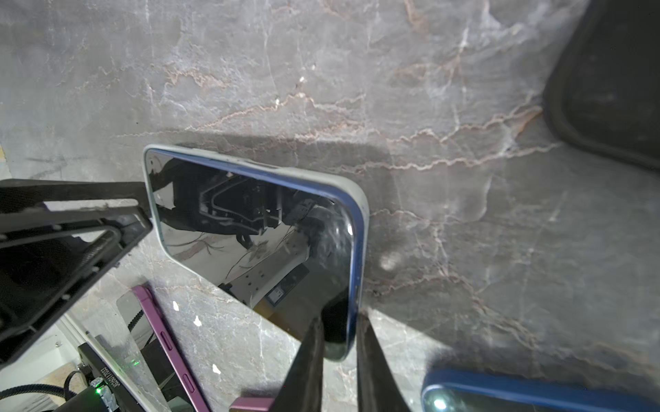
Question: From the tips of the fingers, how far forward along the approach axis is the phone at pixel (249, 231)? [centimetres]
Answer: 3.1

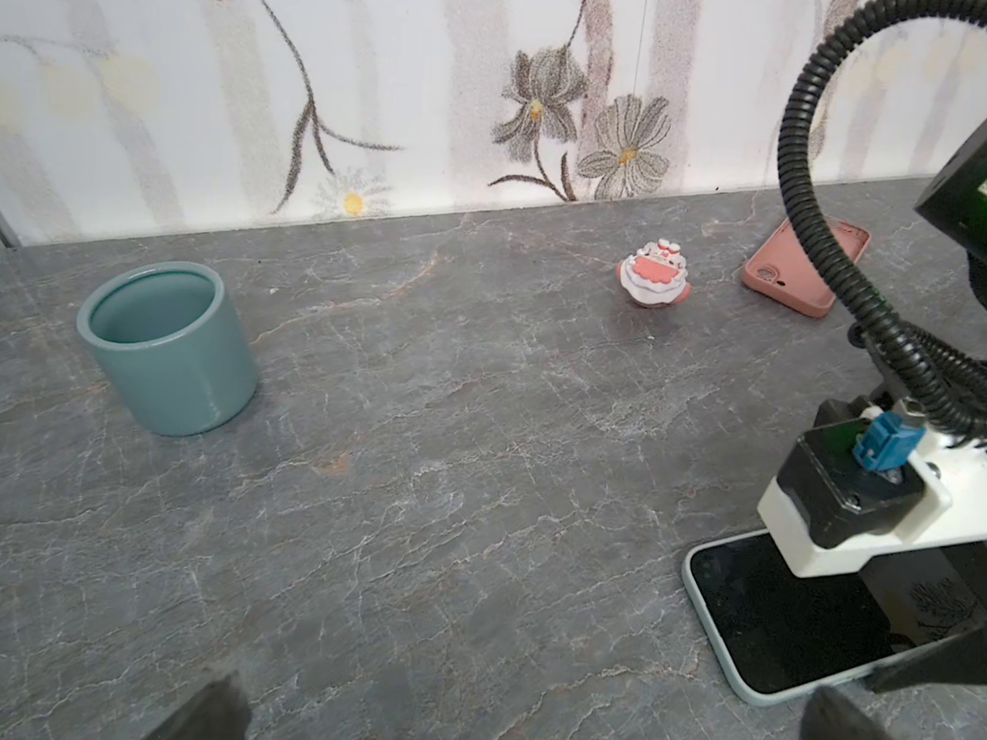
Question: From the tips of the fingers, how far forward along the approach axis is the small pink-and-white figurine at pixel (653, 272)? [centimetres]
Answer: 35.7

